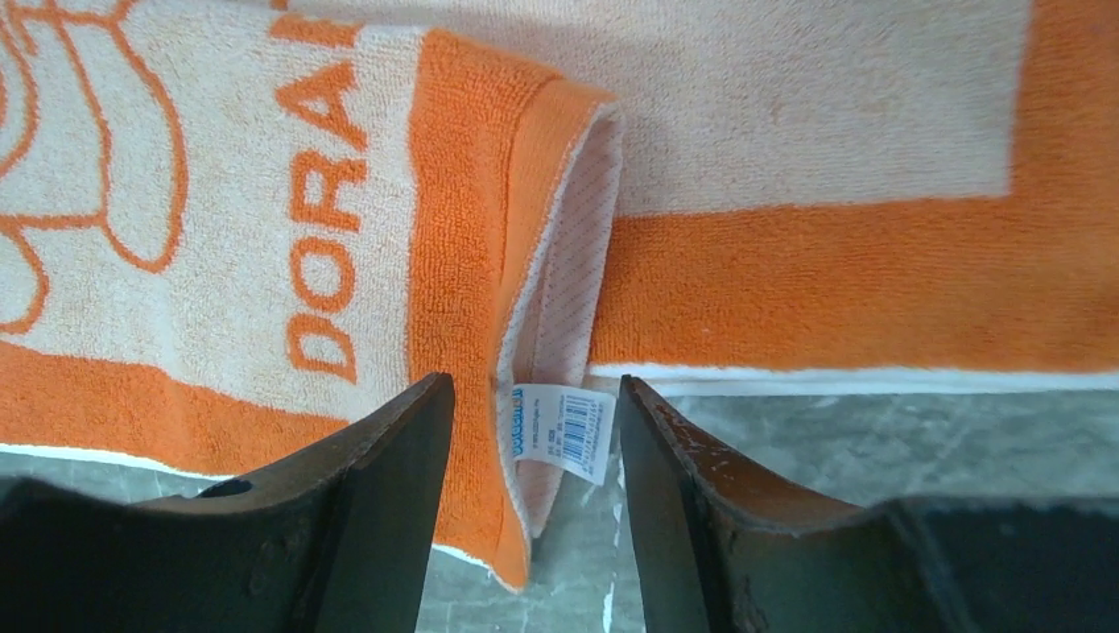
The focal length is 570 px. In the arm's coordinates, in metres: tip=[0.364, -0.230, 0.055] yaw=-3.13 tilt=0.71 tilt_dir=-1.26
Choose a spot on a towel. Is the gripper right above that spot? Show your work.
Towel: at (309, 190)
Spot straight below the gripper: (563, 355)
Error right in the picture ≈ -0.083 m
Error up in the picture ≈ 0.050 m
Picture right, in the arm's axes = (cos(yaw), sin(yaw)) = (cos(-3.13), sin(-3.13)) = (-1.000, -0.012)
Picture up, in the arm's axes = (-sin(yaw), cos(yaw)) = (0.012, -1.000)
Move = error right × picture right + error up × picture up = -0.083 × (-1.000, -0.012) + 0.050 × (0.012, -1.000) = (0.084, -0.049) m
New position = tip + move = (0.364, -0.230) + (0.084, -0.049) = (0.448, -0.279) m
Length of the move = √(0.084² + (-0.049)²) = 0.097 m
Lined up (within 0.02 m)? 0.097 ≥ 0.02, so no
